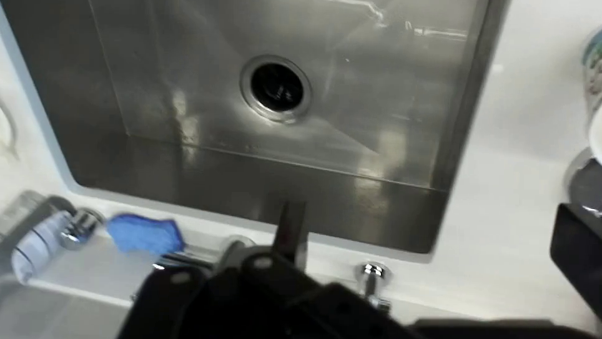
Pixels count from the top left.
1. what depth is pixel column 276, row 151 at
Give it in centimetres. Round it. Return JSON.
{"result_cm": 77}
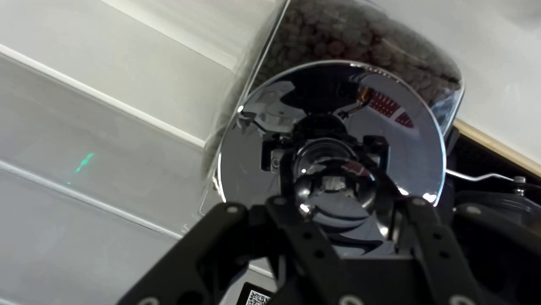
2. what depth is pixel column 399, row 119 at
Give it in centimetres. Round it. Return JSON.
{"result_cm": 16}
